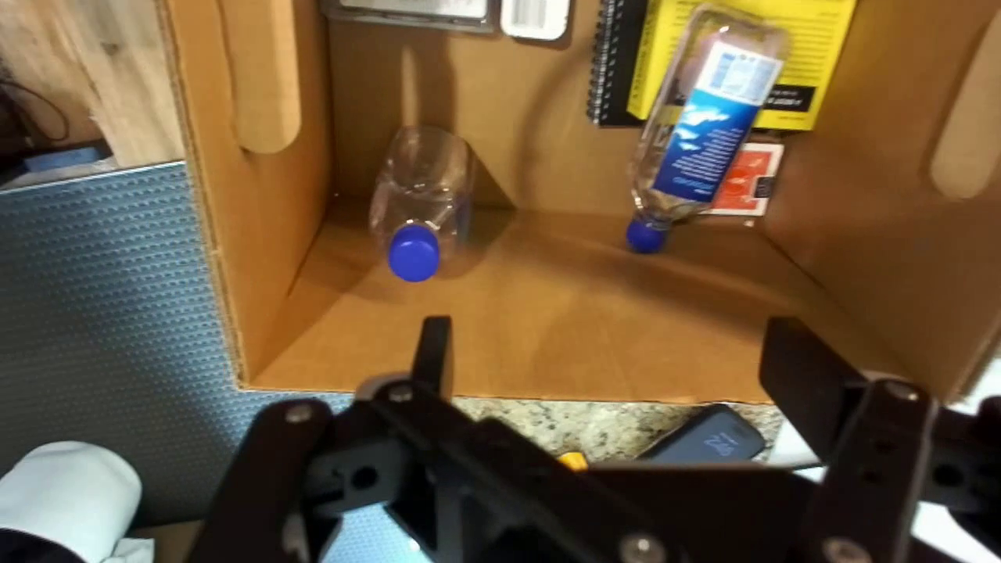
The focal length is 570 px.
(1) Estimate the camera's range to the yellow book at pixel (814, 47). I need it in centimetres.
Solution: Estimated at 41.3 centimetres.
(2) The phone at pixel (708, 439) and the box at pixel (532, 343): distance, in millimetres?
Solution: Straight line: 267 millimetres.
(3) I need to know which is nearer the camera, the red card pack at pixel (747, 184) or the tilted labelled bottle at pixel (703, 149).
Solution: the tilted labelled bottle
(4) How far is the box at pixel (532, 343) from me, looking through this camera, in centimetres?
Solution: Depth: 32.8 centimetres.
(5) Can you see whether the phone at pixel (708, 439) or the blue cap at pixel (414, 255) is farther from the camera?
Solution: The phone is more distant.
